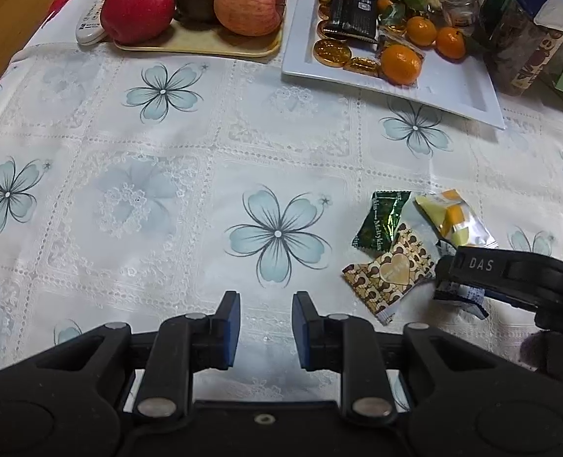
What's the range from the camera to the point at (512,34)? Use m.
0.33 m
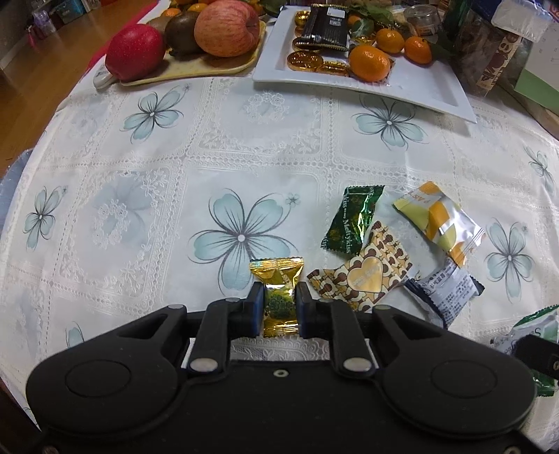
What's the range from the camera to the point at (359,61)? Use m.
0.21 m
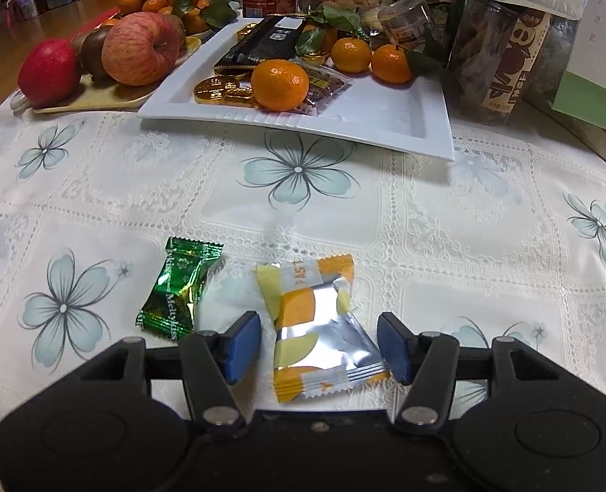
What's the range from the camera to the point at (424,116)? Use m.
0.24 m
